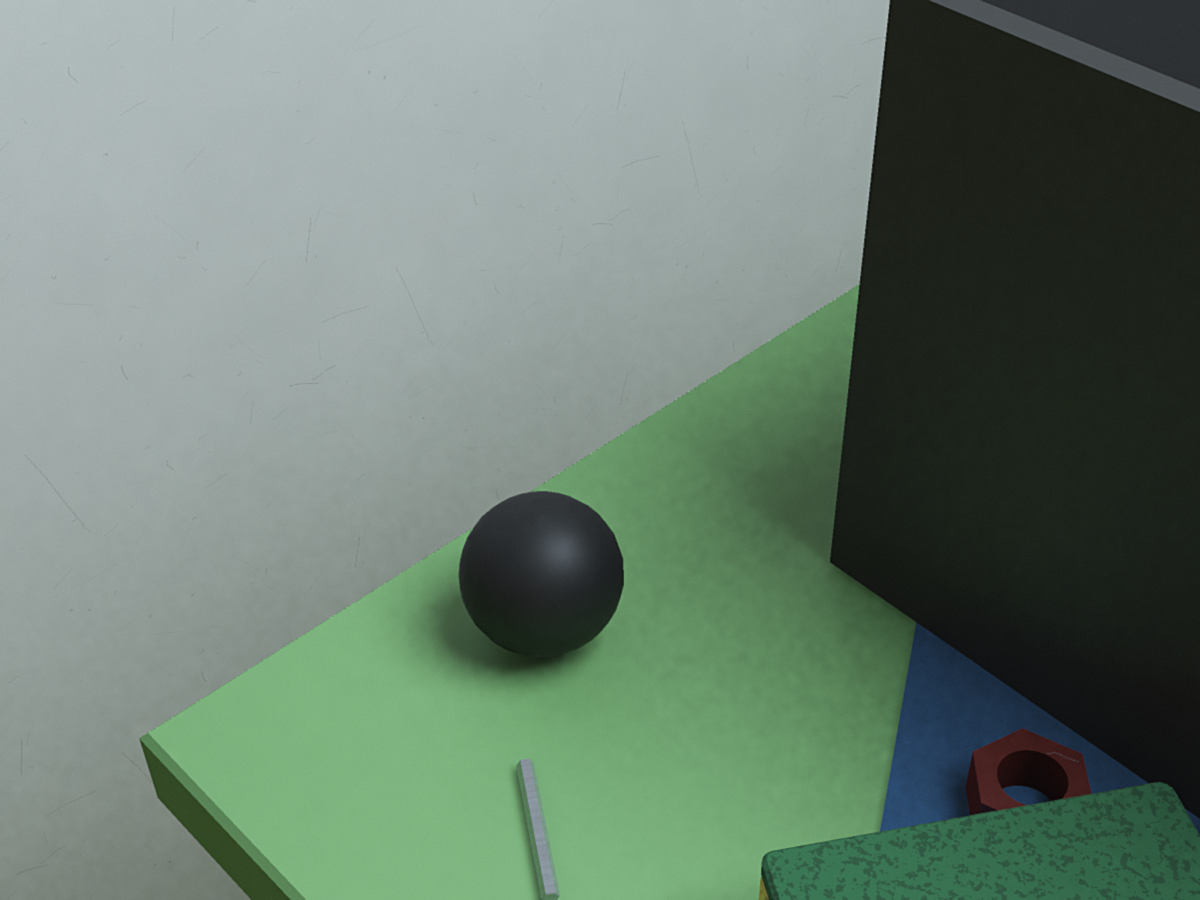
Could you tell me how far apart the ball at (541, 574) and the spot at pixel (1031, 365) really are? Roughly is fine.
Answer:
About 13 centimeters.
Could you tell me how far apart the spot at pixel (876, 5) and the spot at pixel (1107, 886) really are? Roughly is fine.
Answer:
About 76 centimeters.
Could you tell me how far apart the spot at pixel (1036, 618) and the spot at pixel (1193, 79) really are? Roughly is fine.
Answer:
About 16 centimeters.
